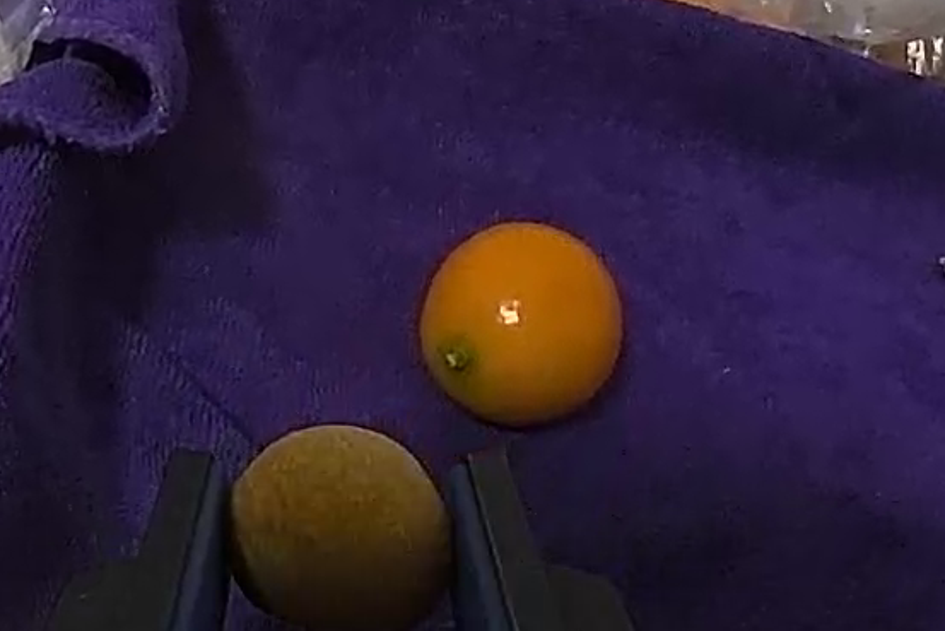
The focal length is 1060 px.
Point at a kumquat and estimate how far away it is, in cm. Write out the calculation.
Position in the image: (520, 324)
Opposite edges: (417, 325), (622, 325)
Apparent size = 622 - 417 = 205 px
True size ≈ 3.4 cm
Distance = focal length · true size / apparent size = 1060 · 3.4 / 205 = 17.6 cm
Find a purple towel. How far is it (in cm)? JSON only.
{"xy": [781, 144], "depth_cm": 24.9}
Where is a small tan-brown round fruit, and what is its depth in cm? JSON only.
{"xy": [340, 529], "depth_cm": 10.9}
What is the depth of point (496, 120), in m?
0.236
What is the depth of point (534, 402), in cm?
16.7
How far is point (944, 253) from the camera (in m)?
0.250
